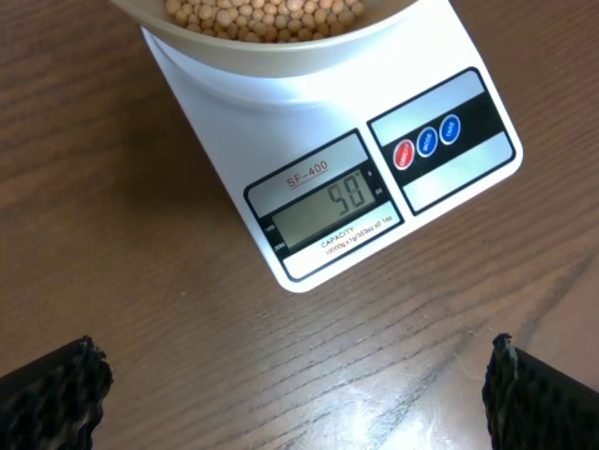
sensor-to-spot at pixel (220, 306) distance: 9 in
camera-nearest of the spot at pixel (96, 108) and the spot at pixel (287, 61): the spot at pixel (287, 61)
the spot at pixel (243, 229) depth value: 9 in
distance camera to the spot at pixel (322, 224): 8 in
